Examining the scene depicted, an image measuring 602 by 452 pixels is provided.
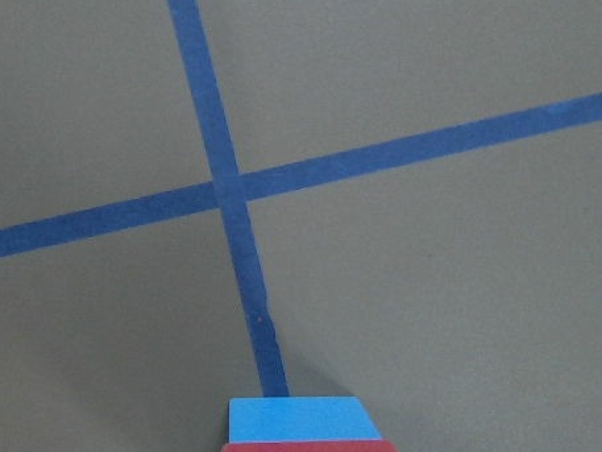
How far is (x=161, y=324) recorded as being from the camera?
8.95 inches

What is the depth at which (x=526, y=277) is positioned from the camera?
240 mm

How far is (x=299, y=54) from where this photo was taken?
22.7cm

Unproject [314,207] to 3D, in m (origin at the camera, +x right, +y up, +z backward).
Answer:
(0.005, 0.007, -0.230)

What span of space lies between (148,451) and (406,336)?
0.109m

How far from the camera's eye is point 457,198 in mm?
236

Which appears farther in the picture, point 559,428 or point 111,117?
point 559,428

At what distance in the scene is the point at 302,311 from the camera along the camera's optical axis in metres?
0.232

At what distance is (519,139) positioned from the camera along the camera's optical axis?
0.778ft

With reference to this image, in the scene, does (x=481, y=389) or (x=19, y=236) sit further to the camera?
(x=481, y=389)

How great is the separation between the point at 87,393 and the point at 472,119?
178mm

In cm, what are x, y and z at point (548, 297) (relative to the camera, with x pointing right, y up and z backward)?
(9.6, -2.8, -24.2)

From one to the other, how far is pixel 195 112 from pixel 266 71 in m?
0.030

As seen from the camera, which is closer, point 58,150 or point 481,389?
point 58,150

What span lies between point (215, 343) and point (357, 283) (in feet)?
0.193

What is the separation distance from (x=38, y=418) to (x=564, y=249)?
21.2cm

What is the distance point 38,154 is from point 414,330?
0.155 m

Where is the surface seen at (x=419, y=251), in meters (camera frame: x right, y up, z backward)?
(0.045, -0.010, -0.236)

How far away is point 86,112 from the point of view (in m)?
0.220

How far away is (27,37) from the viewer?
21.7 centimetres

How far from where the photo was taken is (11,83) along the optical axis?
0.217 m
